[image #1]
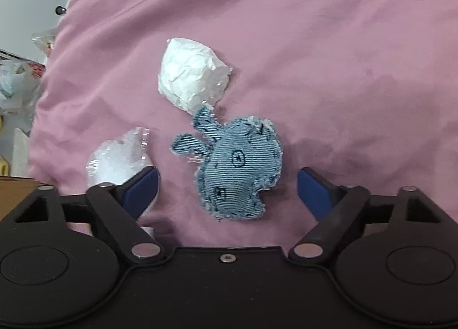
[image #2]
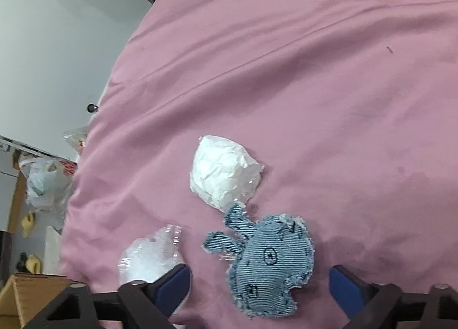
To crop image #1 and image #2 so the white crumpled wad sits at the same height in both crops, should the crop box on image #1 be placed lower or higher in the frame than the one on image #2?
higher
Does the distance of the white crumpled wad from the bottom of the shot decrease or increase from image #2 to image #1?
increase
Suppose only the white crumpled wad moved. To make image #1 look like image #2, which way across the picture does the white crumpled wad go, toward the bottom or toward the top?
toward the bottom
